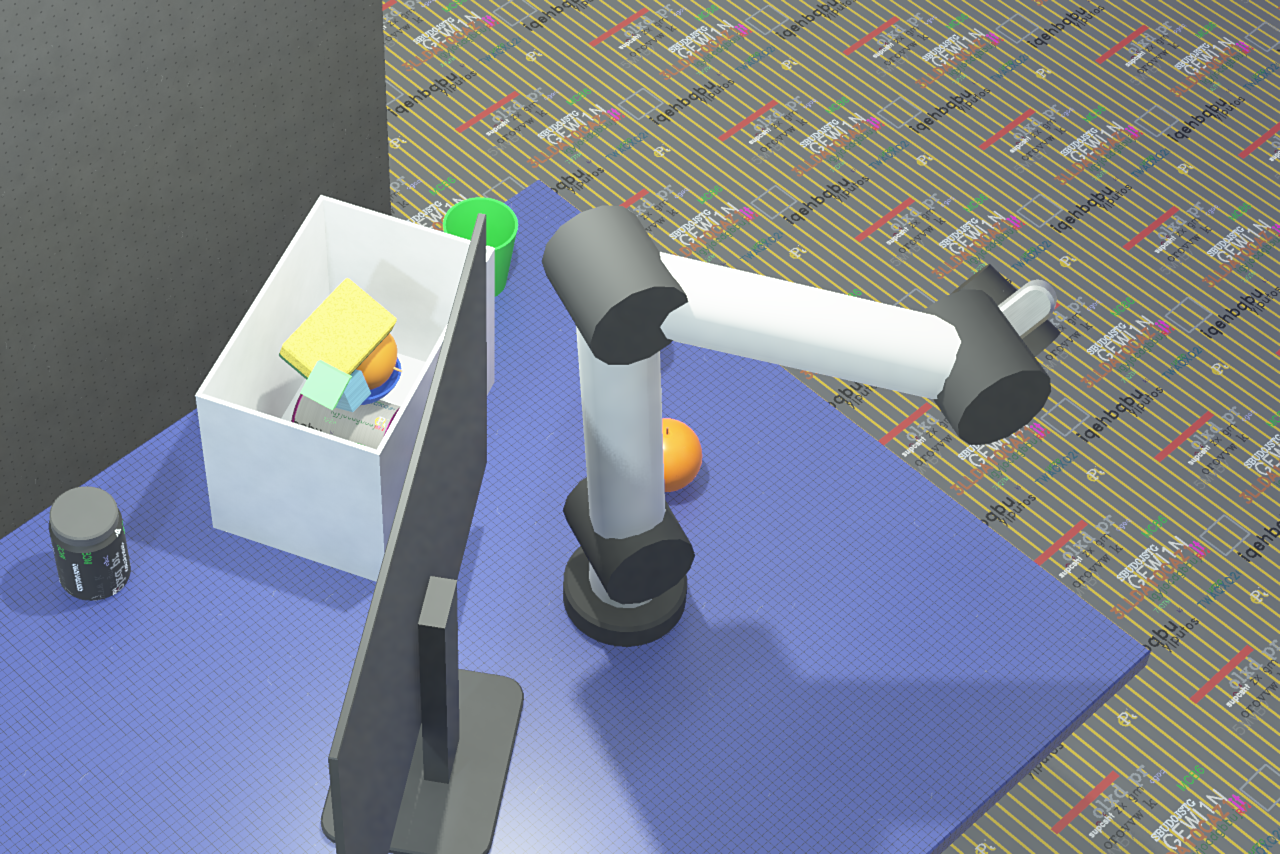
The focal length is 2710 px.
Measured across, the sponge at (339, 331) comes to 0.07 metres.
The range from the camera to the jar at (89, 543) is 2.74 metres.
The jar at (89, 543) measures 0.07 metres across.
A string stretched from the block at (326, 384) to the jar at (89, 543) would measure 0.29 metres.
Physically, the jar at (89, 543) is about 0.12 metres in length.
